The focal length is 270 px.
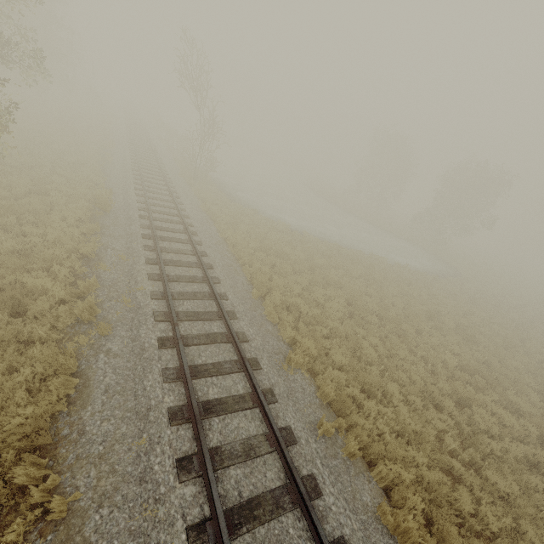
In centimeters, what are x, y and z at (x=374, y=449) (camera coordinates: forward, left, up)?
(670, -252, -437)

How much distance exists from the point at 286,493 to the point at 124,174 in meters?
18.7

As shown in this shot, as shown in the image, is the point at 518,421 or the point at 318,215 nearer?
the point at 518,421

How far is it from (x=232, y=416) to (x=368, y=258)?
56.7ft

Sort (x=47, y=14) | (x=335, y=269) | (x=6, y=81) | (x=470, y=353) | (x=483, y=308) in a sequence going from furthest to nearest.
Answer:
(x=47, y=14), (x=483, y=308), (x=335, y=269), (x=470, y=353), (x=6, y=81)

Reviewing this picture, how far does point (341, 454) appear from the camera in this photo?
20.4ft

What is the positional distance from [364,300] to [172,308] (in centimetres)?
1027

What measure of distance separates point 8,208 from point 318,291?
12.7 m

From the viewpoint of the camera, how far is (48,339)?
6551 millimetres

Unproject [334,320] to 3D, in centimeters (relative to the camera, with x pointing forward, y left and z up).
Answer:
(1154, -265, -204)

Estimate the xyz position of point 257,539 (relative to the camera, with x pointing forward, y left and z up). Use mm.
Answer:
(4312, 222, -4238)

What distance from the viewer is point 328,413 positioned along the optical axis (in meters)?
7.20

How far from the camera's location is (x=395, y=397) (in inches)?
344

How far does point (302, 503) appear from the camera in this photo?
16.0 ft

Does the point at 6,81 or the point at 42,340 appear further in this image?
the point at 6,81

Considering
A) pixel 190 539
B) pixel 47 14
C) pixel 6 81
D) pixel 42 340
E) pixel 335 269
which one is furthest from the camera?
pixel 47 14

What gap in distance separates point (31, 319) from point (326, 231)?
22.5 meters

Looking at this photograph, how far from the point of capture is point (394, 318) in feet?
43.2

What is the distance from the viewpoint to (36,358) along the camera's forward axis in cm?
577

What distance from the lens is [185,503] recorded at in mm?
4371

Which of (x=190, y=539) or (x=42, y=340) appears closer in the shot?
(x=190, y=539)

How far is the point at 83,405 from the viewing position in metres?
5.29
